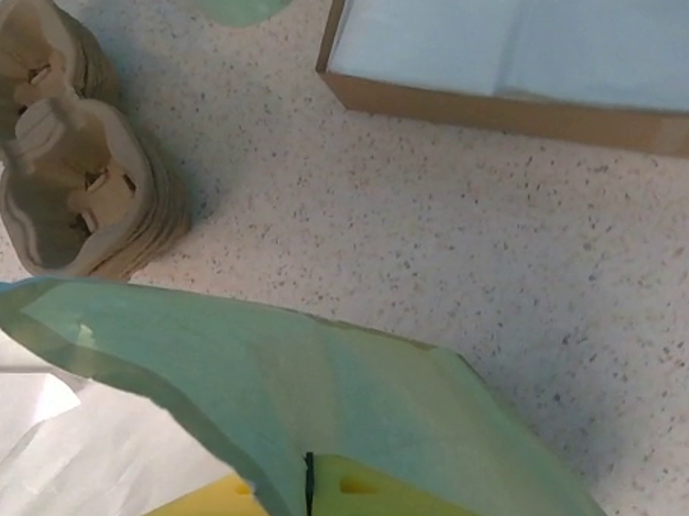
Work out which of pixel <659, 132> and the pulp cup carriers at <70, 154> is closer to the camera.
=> Pixel <659, 132>
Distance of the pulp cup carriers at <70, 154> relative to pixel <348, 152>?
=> About 0.18m
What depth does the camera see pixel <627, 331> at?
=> About 0.32m
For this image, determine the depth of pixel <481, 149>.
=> About 0.36m
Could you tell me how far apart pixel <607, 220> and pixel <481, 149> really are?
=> About 0.08m
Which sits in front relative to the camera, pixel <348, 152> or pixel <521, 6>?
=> Pixel <521, 6>
